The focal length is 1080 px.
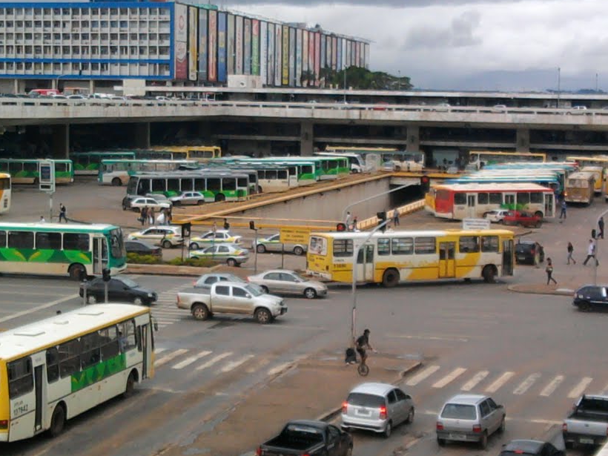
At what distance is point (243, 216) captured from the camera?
69465 mm

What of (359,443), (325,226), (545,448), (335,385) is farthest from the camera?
(325,226)

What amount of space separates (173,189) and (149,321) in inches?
1822

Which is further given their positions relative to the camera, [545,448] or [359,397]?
[359,397]

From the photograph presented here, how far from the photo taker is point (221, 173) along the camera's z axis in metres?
76.6

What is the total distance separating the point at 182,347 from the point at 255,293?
16.6ft

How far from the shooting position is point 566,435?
2354 centimetres

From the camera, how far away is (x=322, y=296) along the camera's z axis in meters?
43.1

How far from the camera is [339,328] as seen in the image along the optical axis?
36.9m

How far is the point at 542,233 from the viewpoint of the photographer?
6666 cm

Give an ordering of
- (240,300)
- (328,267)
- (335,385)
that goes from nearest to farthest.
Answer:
(335,385) < (240,300) < (328,267)

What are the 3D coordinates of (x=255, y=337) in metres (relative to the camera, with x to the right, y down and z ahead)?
(-1.57, 3.55, 35.19)

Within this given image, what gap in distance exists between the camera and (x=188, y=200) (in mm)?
74155

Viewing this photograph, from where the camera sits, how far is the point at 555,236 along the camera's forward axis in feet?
214

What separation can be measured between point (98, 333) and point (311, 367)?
7.45 meters

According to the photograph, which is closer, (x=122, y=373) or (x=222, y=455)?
(x=222, y=455)

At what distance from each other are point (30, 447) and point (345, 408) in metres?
7.03

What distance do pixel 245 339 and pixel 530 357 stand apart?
8.93m

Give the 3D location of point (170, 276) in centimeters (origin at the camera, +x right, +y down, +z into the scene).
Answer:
(-587, 216, 4781)

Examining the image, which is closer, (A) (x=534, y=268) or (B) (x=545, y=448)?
(B) (x=545, y=448)

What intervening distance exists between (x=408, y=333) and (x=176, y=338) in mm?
7735

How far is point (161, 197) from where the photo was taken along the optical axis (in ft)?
233

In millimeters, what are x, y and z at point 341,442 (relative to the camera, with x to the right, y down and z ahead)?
(756, 4330, 22025)
